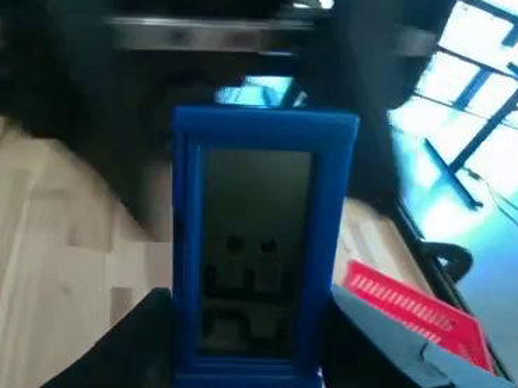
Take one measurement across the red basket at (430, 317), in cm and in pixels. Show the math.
Real size ≈ 14.9 cm
Opposite edges: (347, 274), (486, 347)
Size in the image = √((486 − 347)² + (347 − 274)²) = 157 px
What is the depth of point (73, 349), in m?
0.349
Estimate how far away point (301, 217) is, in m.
0.088
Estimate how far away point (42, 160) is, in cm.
49.0
